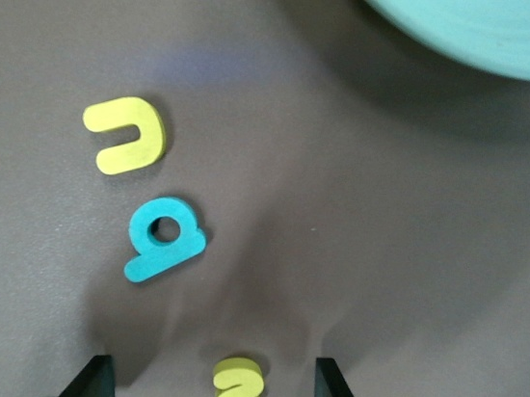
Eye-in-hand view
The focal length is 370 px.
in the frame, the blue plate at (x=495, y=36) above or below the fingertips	above
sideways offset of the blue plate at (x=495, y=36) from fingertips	right 9.1 cm
